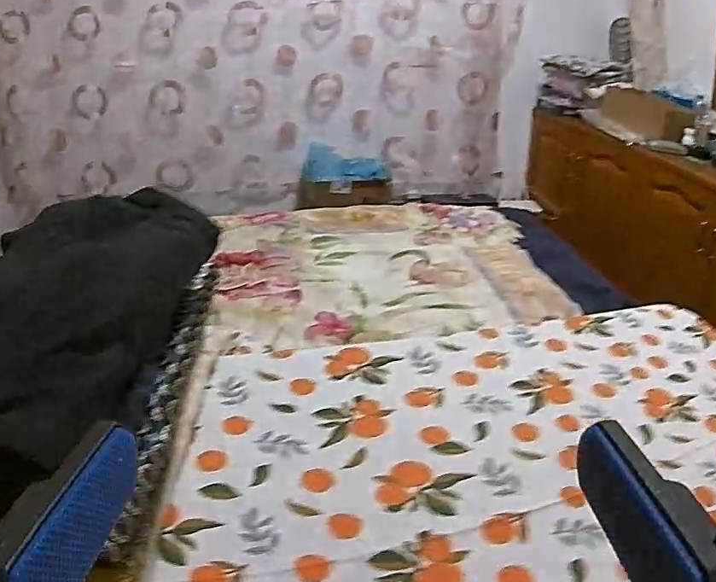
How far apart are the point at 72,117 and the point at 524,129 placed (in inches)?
71.55

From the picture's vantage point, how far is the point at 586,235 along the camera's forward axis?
73.03 inches

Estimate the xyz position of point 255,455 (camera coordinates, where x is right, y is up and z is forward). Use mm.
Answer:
(-71, -113, 352)

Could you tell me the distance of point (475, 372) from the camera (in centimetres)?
44.2

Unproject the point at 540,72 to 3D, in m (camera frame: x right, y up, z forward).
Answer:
(0.759, 0.905, 1.995)

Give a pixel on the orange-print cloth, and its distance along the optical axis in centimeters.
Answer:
(456, 520), 30.8 centimeters

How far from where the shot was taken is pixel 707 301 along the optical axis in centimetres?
129.9

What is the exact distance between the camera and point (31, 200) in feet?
6.011

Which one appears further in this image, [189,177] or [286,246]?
[189,177]

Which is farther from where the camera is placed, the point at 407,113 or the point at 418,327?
the point at 407,113

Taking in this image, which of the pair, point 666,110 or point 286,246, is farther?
point 666,110

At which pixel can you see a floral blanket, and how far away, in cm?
(370, 272), 116.0 cm

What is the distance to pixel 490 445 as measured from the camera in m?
0.368

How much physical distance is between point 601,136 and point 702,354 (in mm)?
1500

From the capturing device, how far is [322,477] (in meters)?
0.338

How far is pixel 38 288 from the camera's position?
24.6cm

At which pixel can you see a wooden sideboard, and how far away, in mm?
(692,229), 1338 mm

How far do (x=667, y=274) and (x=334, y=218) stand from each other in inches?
40.77

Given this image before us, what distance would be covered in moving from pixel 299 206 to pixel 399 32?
0.776 metres

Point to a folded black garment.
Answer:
(44, 330)

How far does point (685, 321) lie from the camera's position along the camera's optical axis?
18.81 inches
